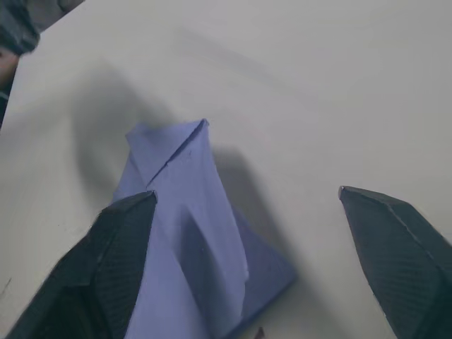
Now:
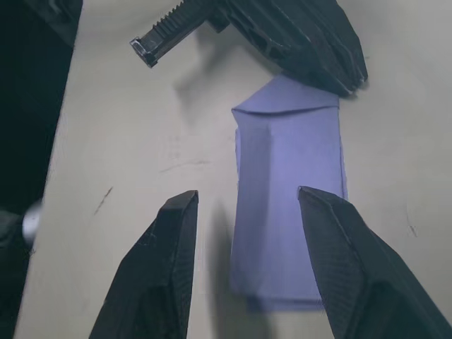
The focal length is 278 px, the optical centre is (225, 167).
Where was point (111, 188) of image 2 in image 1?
[11, 276]
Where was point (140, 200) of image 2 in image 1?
[35, 278]
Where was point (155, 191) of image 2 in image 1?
[47, 266]
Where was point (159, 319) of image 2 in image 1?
on the gripper
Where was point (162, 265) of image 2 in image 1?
on the gripper
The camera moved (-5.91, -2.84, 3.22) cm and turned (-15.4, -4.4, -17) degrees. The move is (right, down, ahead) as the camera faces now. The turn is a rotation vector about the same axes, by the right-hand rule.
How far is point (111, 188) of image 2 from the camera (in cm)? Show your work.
Same point in image 1: (11, 276)
Lens distortion: small
With the camera's turn undone = (11, 276) rotated by (15.4, 4.4, 17) degrees = (40, 137)
Disparity in x = 40 − 111 = -71 px
Pixels from centre = 40 − 225 = -185 px
Depth = (focal length × move right − pixels from centre × move ahead) ÷ disparity = (278 × (-5.91) − (-185) × 3.22) ÷ (-71) = (-1642.98 − (-595.7)) ÷ (-71) = -1047.28 ÷ (-71) = 14.8 cm
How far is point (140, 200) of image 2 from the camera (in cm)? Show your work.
Same point in image 1: (35, 278)
Lens distortion: small
With the camera's turn undone = (35, 278) rotated by (15.4, 4.4, 17) degrees = (60, 145)
Disparity in x = 60 − 140 = -80 px
Pixels from centre = 60 − 225 = -165 px
Depth = (focal length × move right − pixels from centre × move ahead) ÷ disparity = (278 × (-5.91) − (-165) × 3.22) ÷ (-80) = (-1642.98 − (-531.3)) ÷ (-80) = -1111.68 ÷ (-80) = 13.9 cm
